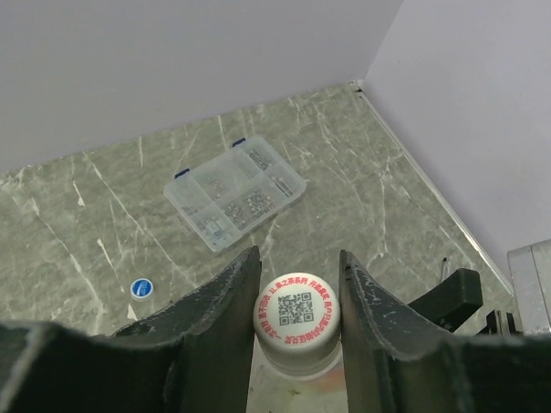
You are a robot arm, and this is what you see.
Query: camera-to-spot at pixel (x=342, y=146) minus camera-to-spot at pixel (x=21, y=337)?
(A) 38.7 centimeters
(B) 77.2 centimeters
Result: B
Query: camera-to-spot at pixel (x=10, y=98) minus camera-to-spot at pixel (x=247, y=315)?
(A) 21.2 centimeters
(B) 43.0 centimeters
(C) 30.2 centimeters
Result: B
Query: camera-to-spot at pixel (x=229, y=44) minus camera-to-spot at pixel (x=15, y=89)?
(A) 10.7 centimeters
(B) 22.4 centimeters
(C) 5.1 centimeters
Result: A
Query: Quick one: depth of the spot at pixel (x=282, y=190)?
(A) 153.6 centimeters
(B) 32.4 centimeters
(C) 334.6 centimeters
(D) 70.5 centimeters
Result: D
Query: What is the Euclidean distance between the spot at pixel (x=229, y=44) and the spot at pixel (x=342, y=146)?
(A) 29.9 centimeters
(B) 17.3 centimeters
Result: A
